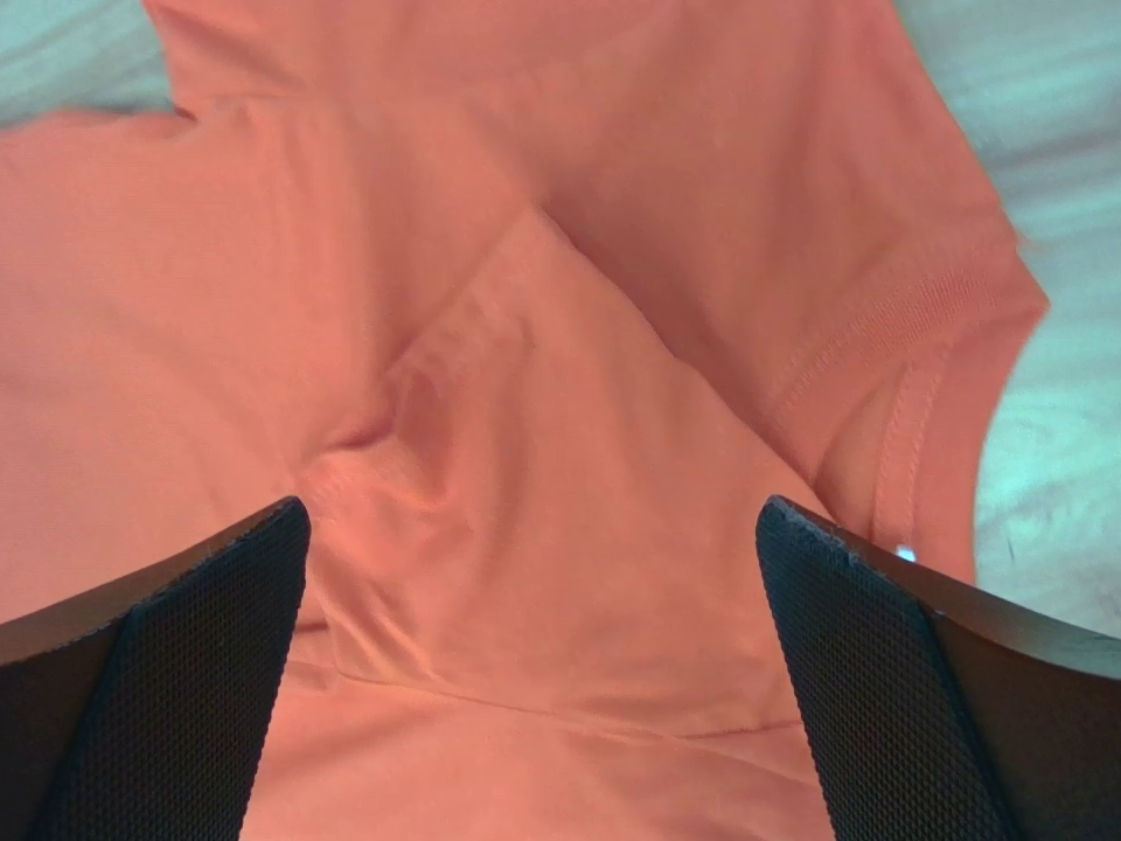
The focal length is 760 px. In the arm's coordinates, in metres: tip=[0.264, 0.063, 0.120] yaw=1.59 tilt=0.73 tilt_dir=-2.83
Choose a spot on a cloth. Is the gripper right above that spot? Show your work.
Cloth: at (541, 276)
Where the gripper would land: (622, 410)
Gap right in the picture ≈ -0.026 m
Gap up in the picture ≈ 0.044 m
Picture right, in the arm's axes = (cos(yaw), sin(yaw)) = (cos(1.59), sin(1.59)) = (-0.019, 1.000)
Picture up, in the arm's axes = (-sin(yaw), cos(yaw)) = (-1.000, -0.019)
Move = gap right · picture right + gap up · picture up = -0.026 · (-0.019, 1.000) + 0.044 · (-1.000, -0.019) = (-0.044, -0.027) m
Target = tip + move = (0.264, 0.063) + (-0.044, -0.027) = (0.220, 0.036) m
Length of the move = √((-0.044)² + (-0.027)²) = 0.052 m
Lined up (within 0.02 m)? 0.052 ≥ 0.02, so no
